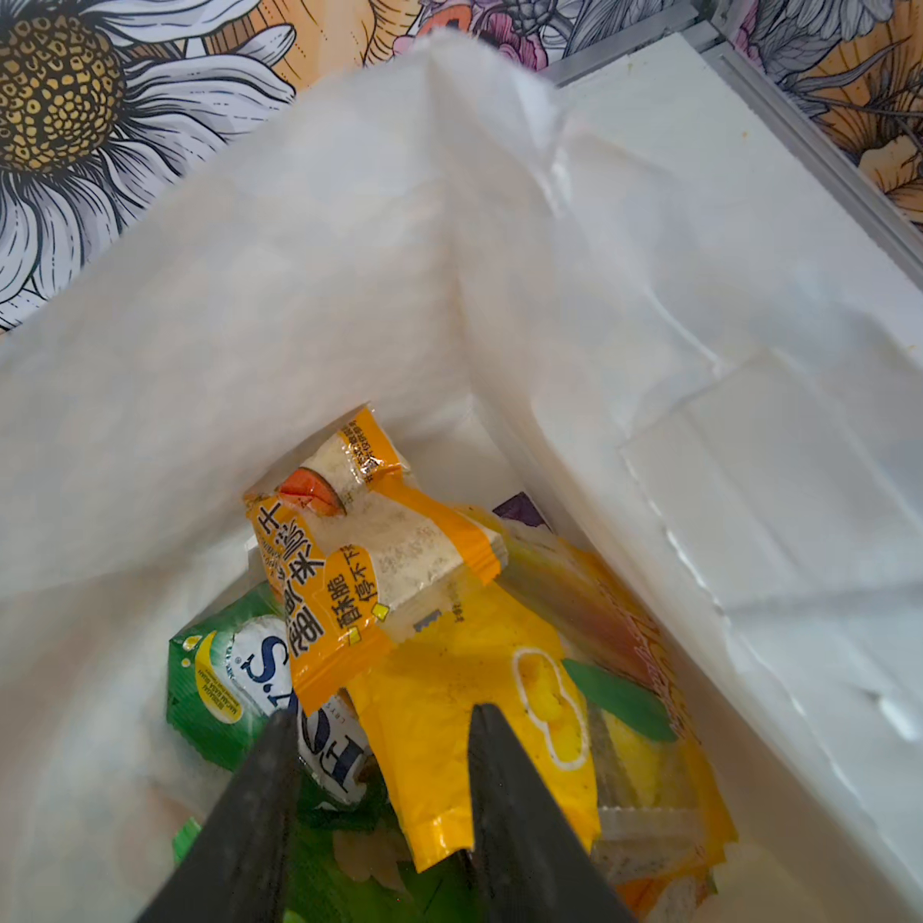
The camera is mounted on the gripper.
In a swap of the green packet at 228,655 and the small orange snack packet at 376,559, is the small orange snack packet at 376,559's trip across the image toward the right or left? -> left
From the camera's view, to catch the green packet at 228,655 before it topples sideways into the small orange snack packet at 376,559, put the support on its left or right side? -> right
